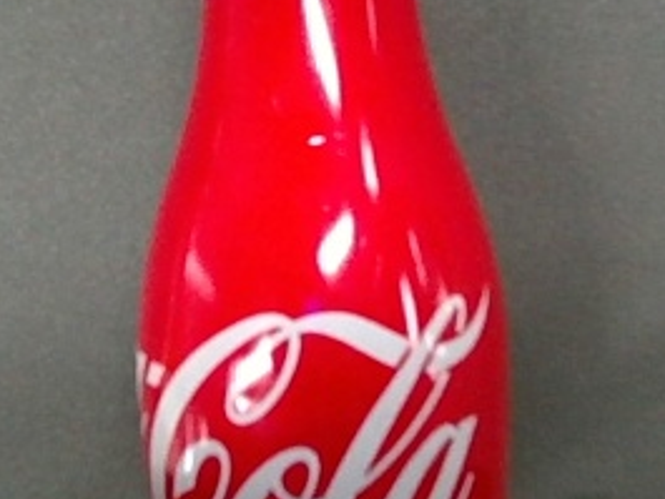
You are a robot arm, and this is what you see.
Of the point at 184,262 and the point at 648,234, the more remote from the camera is the point at 648,234.
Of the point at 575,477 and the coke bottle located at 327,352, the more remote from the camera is the point at 575,477.
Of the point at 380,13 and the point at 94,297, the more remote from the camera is the point at 94,297.
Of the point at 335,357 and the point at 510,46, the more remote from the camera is the point at 510,46.
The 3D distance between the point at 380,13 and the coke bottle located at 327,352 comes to 4.1 cm.
